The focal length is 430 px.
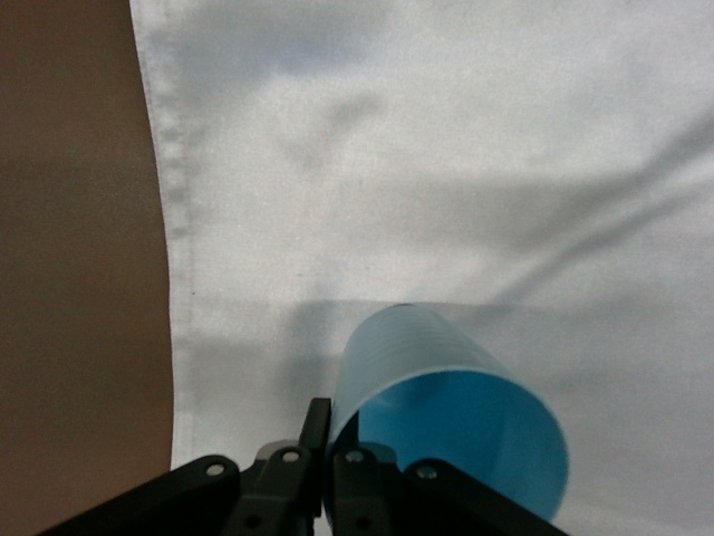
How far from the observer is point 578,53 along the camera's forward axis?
0.185m

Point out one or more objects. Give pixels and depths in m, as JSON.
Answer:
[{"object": "blue cup", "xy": [446, 419], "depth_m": 0.199}]

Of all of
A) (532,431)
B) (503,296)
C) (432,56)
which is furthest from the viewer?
(503,296)

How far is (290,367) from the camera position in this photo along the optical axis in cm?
20.8

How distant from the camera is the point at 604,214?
19.9 cm

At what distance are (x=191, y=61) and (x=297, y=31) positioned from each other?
0.045 metres

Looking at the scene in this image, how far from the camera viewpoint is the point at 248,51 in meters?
0.176

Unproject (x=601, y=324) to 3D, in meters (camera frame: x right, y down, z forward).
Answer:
(0.117, 0.025, 0.208)

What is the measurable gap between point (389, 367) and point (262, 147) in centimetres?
11.3

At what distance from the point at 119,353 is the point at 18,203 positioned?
8.2cm

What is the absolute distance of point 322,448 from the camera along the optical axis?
0.132 metres

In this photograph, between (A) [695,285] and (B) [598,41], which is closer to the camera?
(B) [598,41]

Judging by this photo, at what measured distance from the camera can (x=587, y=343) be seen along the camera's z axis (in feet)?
0.685

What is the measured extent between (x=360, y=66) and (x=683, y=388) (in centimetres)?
21.8

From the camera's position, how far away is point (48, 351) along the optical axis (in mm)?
208

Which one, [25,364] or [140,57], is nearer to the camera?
[140,57]

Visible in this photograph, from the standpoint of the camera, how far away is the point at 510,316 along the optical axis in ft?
0.677

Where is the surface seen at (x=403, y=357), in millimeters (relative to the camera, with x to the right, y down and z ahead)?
(14, 27, 138)
